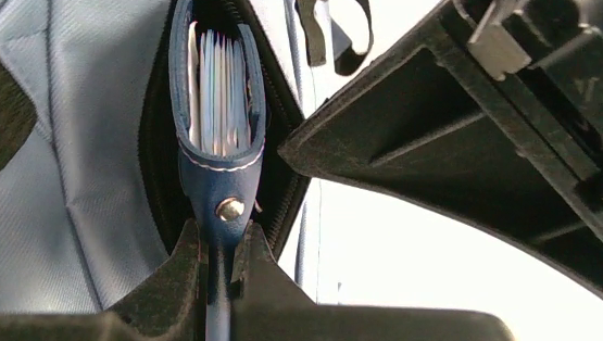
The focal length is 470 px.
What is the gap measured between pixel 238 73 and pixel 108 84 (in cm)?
4.4

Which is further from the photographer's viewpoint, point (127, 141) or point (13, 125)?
point (127, 141)

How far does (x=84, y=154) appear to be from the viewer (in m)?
0.14

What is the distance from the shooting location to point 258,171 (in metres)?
0.11

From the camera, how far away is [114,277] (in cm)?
14.4

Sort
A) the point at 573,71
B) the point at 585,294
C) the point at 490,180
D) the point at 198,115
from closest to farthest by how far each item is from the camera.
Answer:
the point at 573,71, the point at 198,115, the point at 490,180, the point at 585,294

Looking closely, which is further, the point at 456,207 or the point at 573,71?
the point at 456,207

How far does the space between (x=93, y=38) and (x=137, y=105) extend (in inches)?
0.93

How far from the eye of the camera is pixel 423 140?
5.25 inches

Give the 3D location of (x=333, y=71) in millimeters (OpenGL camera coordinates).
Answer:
(17, 56, -271)

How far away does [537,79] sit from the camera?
10.7cm

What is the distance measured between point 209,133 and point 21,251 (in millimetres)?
68

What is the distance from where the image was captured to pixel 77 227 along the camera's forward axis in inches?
5.35

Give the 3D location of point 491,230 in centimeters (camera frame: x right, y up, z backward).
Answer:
(5.2, -1.7, -13.5)

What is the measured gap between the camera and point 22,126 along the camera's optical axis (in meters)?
0.12

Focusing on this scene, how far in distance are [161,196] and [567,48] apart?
0.11 meters

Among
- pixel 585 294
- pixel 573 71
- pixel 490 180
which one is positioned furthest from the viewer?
pixel 585 294

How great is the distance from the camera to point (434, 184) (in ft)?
0.47

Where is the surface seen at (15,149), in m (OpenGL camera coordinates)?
(-0.080, 0.006, -0.124)

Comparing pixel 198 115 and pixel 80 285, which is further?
pixel 80 285

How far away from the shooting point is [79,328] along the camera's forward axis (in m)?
0.03

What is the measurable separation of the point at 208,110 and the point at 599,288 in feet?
0.35

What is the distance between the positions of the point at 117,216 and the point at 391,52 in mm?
96
